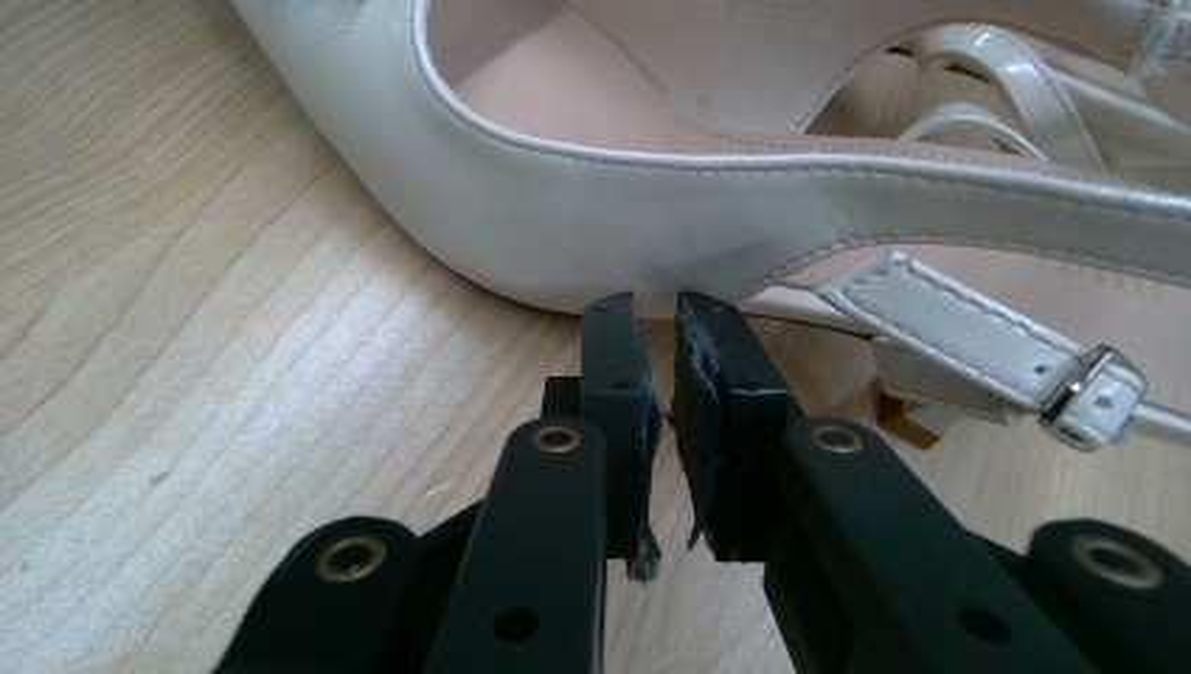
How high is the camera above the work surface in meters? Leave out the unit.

0.120

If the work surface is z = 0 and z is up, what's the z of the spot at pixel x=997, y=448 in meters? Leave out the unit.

0.000

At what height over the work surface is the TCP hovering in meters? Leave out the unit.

0.024

